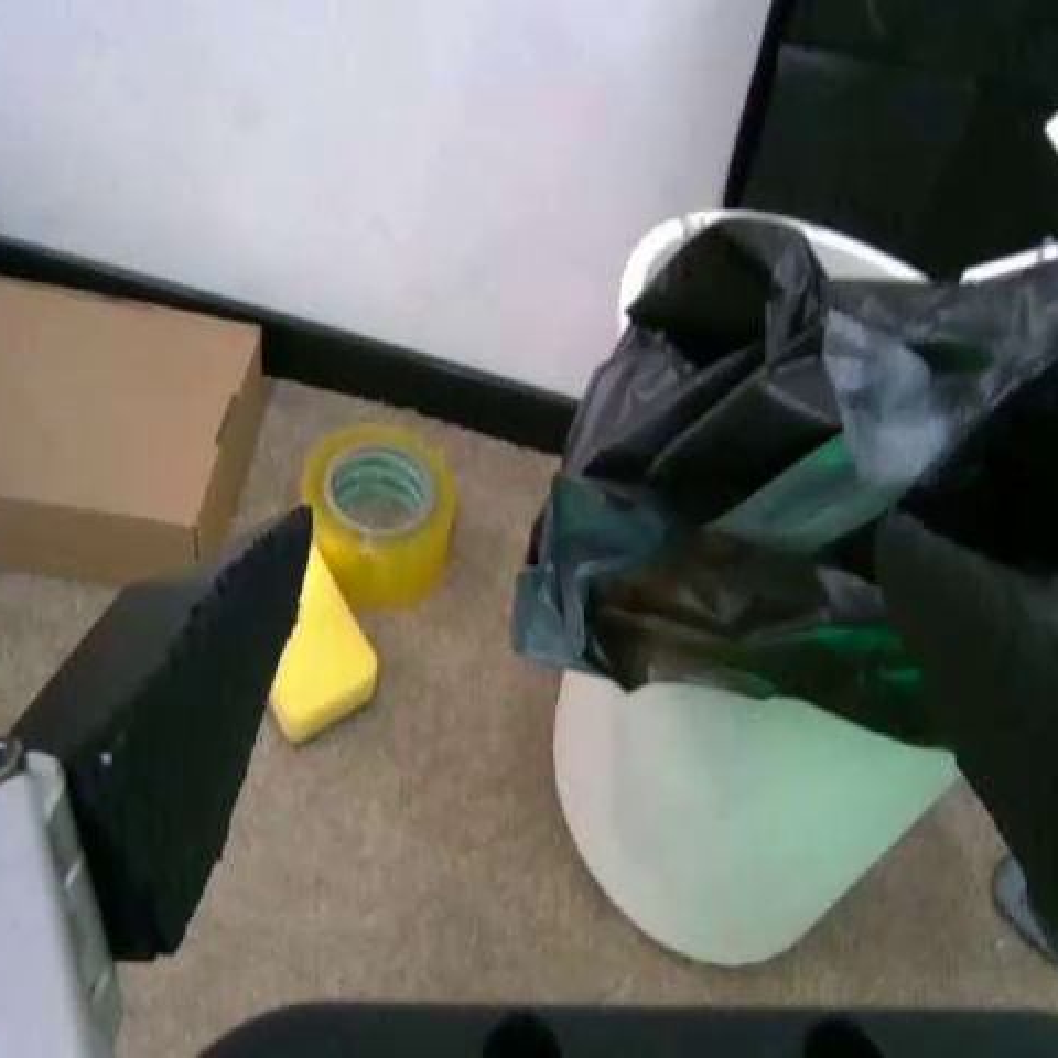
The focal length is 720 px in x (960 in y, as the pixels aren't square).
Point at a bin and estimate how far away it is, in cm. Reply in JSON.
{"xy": [735, 816], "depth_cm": 36.4}
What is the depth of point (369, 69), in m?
0.54
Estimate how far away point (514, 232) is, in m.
0.60
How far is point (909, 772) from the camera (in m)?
0.32
